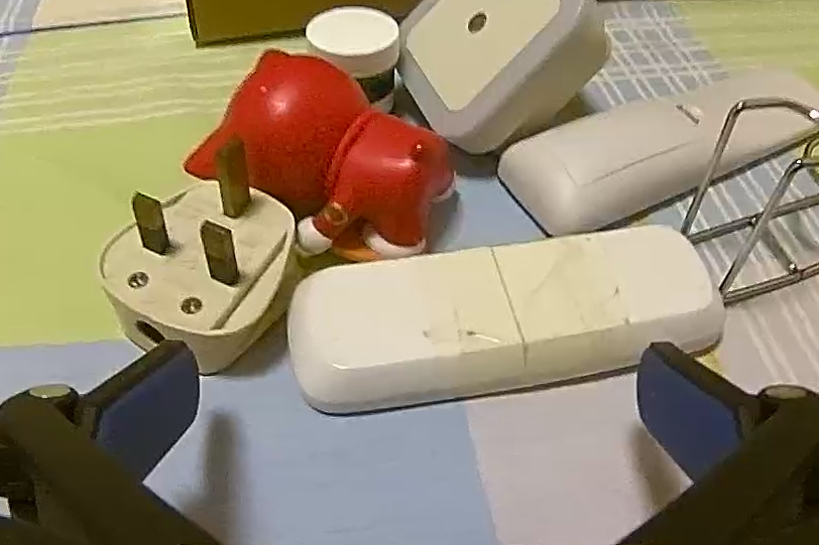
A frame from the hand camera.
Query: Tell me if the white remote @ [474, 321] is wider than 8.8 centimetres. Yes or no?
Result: no
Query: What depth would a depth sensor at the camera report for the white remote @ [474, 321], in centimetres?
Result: 17.9 centimetres
